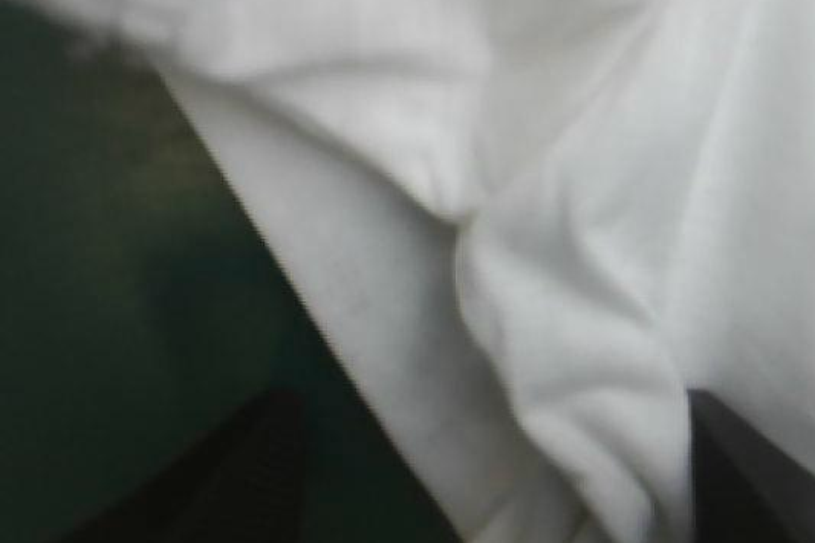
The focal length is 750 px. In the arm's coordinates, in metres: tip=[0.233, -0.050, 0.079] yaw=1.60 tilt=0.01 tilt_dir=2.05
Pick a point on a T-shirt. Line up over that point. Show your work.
T-shirt: pixel (581, 422)
Where the gripper would land: (492, 444)
Offset right in the picture ≈ 0.012 m
Offset up in the picture ≈ 0.013 m
Picture right, in the arm's axes = (cos(yaw), sin(yaw)) = (cos(1.60), sin(1.60)) = (-0.029, 1.000)
Picture up, in the arm's axes = (-sin(yaw), cos(yaw)) = (-1.000, -0.029)
Move = offset right · picture right + offset up · picture up = 0.012 · (-0.029, 1.000) + 0.013 · (-1.000, -0.029) = (-0.013, 0.012) m
Goal = tip + move = (0.233, -0.050) + (-0.013, 0.012) = (0.220, -0.038) m
Length of the move = √((-0.013)² + 0.012²) = 0.018 m
Lined up before moving (within 0.02 m)? 0.018 < 0.02, so yes
